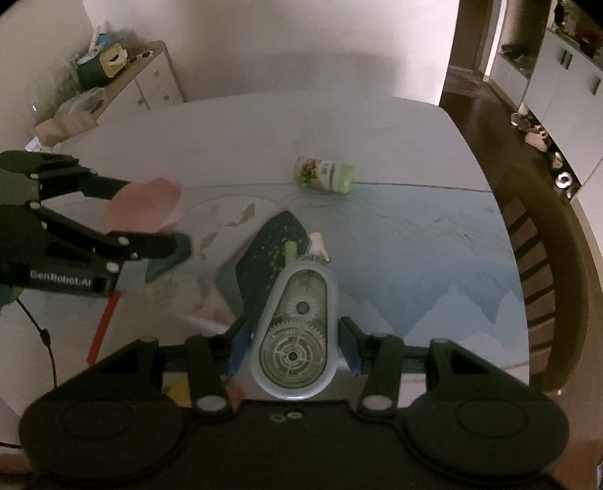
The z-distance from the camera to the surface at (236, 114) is 0.53 m.
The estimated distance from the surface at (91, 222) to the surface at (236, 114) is 0.37 m.
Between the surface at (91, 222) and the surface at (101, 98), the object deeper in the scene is the surface at (101, 98).
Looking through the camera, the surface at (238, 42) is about 0.94 m away.
